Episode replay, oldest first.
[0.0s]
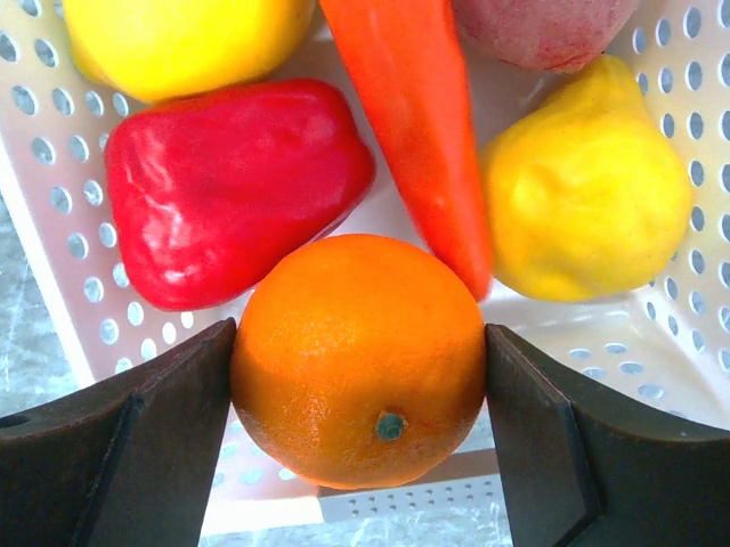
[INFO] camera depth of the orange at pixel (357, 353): 0.12 meters
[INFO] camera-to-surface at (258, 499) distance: 0.17 meters
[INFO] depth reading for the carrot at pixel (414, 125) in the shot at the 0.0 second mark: 0.14 meters
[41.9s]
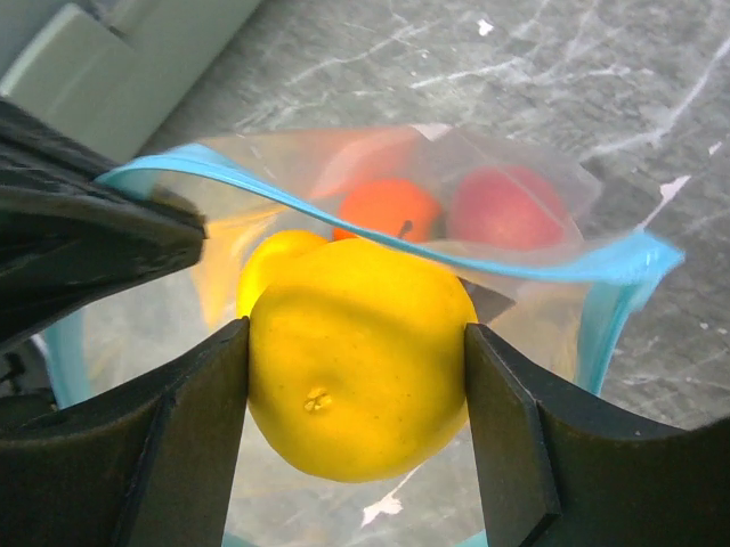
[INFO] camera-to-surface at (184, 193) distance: 0.12 meters
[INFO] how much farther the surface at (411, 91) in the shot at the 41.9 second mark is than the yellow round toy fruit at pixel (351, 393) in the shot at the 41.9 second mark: 0.25 meters
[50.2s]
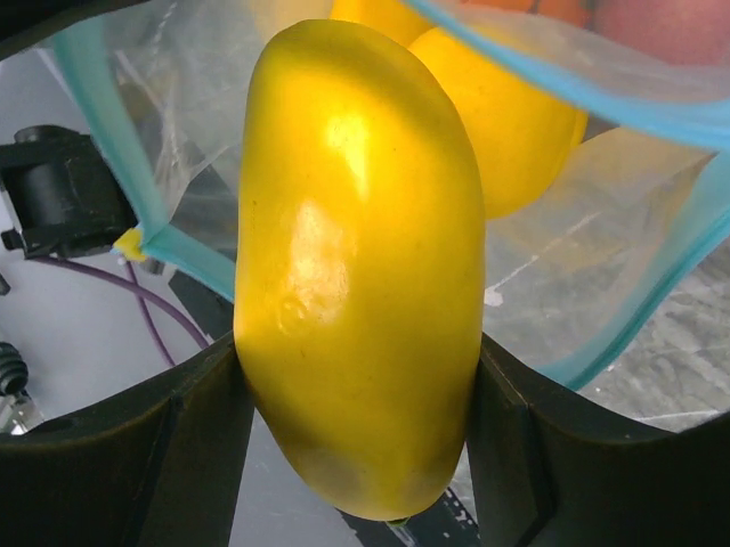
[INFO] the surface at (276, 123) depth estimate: 0.10 meters
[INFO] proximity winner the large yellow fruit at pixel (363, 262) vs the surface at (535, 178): the large yellow fruit at pixel (363, 262)
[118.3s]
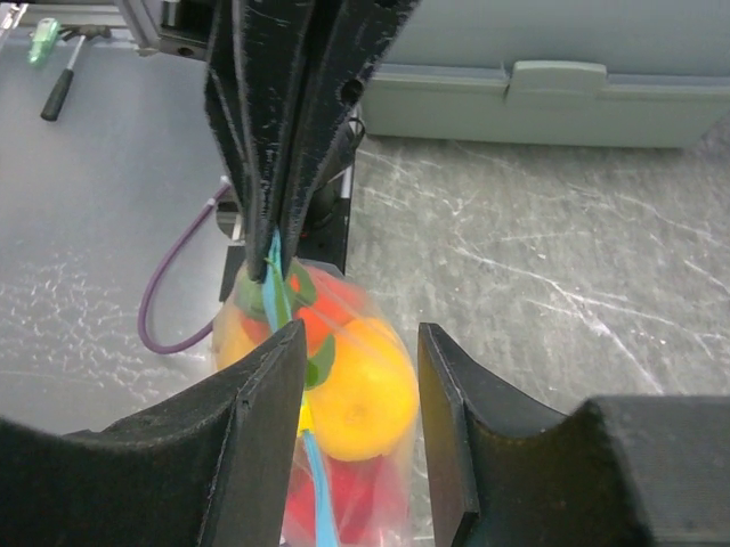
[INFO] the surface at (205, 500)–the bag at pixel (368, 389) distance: 0.21 meters
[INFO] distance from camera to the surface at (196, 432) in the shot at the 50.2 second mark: 0.09 meters
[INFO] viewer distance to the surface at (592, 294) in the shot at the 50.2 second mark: 0.30 meters
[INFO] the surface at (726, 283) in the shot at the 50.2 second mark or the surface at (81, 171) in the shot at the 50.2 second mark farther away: the surface at (81, 171) in the shot at the 50.2 second mark
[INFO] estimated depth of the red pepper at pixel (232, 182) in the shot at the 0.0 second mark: 0.16 meters
